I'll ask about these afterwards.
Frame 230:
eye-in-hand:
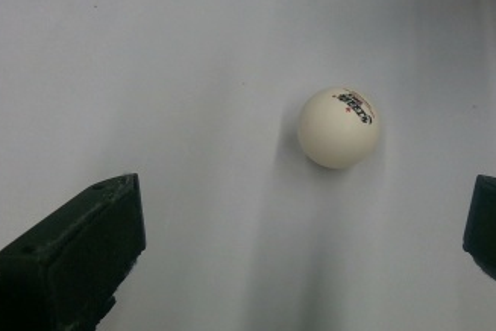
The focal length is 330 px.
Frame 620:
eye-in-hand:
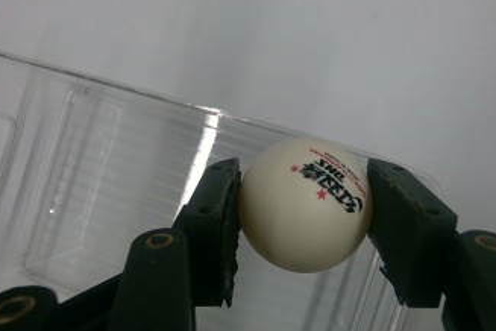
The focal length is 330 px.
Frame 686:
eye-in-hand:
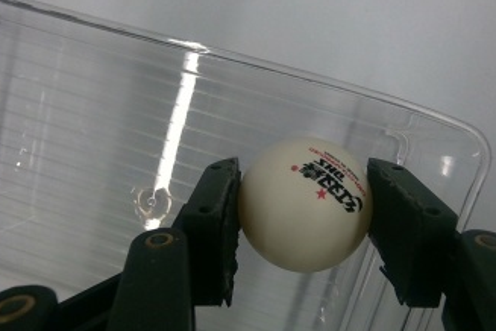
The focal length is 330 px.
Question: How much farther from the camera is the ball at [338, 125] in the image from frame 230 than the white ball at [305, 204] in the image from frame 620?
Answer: 76 millimeters

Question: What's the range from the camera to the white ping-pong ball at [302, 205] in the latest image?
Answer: about 72 millimeters

